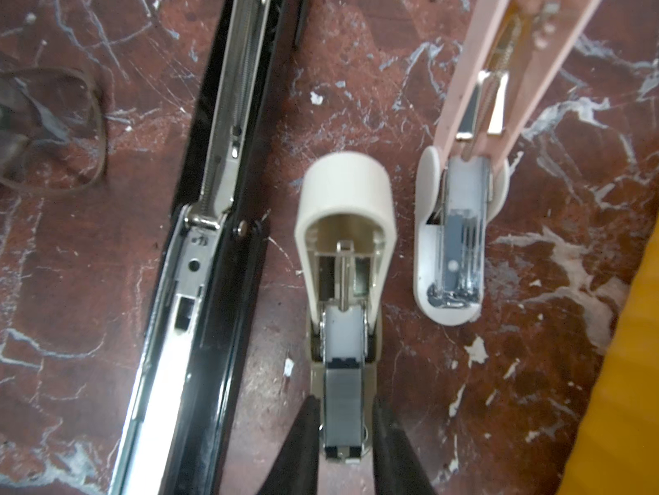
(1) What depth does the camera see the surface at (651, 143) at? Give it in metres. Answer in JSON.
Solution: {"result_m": 0.118}
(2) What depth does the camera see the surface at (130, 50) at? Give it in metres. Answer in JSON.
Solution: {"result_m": 0.134}
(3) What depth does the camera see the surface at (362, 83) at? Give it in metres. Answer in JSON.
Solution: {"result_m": 0.127}
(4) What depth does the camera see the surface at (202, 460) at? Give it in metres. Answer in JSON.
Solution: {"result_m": 0.114}
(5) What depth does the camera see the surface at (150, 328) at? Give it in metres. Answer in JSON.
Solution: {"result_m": 0.097}
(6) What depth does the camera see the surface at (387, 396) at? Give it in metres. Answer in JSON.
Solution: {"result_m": 0.120}
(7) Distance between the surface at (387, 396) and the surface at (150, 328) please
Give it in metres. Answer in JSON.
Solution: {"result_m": 0.095}
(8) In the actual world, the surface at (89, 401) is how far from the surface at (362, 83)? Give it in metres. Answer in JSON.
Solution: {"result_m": 0.180}
